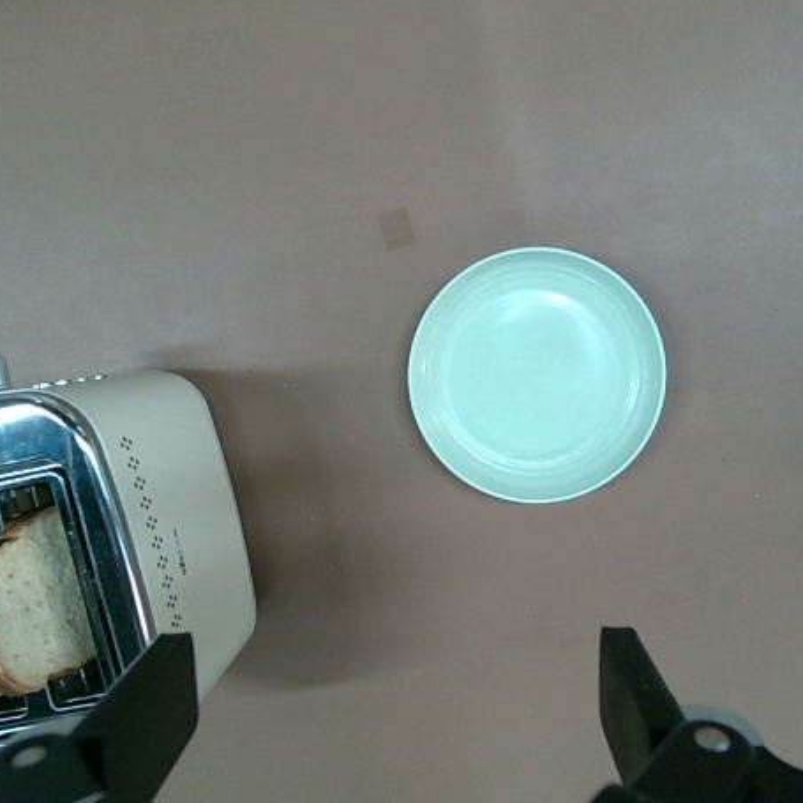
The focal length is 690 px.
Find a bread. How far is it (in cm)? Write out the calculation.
Position in the image: (22, 607)
Opposite edges: (2, 534), (43, 686)
Span in pixels = √((43 - 2)² + (686 - 534)²) = 157 px
Real span ≈ 9.2 cm
Distance from the camera = focal length · real span / span in pixels = 690 · 9.2 / 157 = 40.4 cm
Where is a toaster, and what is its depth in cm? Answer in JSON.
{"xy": [119, 450], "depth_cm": 41.9}
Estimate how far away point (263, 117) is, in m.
0.545
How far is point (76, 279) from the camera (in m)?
0.568
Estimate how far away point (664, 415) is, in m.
0.550
